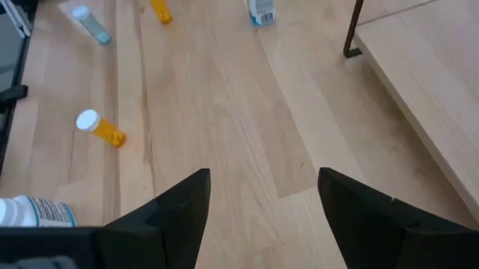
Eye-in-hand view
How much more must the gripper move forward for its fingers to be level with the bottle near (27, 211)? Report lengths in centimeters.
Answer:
10.4 cm
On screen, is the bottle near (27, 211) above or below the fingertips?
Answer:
Below
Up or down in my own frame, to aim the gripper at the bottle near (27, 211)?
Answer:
Down
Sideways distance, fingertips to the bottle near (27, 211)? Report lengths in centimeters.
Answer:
Left: 22.6 cm
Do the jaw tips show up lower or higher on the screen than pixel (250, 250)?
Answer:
Higher
